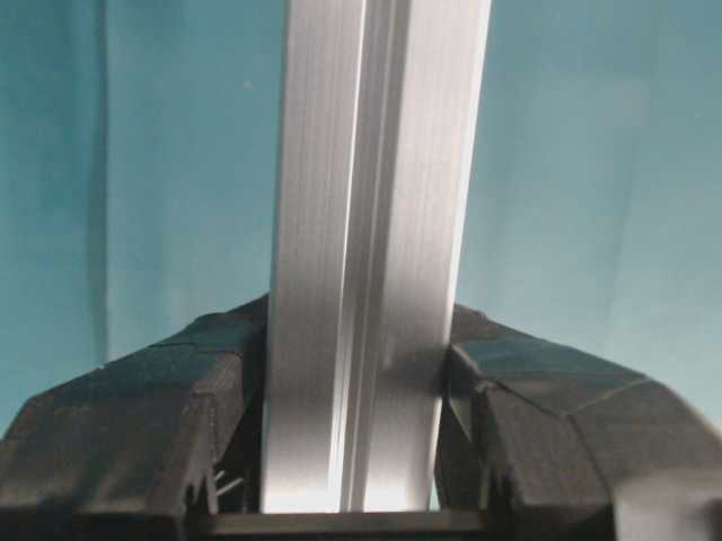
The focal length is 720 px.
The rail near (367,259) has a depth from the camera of 4.6 inches.
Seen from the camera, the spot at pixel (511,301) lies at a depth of 18.8 inches.
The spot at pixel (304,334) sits 4.6 inches from the camera.
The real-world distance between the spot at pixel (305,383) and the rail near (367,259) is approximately 0.9 inches.
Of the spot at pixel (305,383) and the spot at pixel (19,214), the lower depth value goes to the spot at pixel (305,383).
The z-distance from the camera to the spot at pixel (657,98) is 17.6 inches.
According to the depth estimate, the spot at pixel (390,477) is 4.8 inches from the camera.
